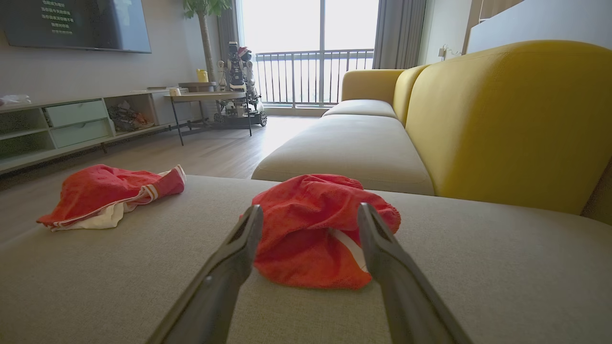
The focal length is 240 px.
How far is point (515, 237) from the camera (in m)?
0.34
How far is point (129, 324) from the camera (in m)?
0.23
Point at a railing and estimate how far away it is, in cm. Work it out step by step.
Location: (294, 82)
Endpoints: (313, 51), (314, 104)
Apparent size = sqrt((314 - 313)**2 + (104 - 51)**2) = 53 px
Actual size ~ 77.6 cm
Depth = focal length * actual size / apparent size = 240 * 77.6 / 53 = 351.4 cm
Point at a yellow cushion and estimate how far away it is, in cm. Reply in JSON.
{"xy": [508, 124], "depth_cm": 48.2}
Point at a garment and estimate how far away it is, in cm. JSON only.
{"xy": [105, 190], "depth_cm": 41.5}
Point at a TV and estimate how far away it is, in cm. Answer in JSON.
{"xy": [73, 24], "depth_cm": 178.4}
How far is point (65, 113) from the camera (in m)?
1.63
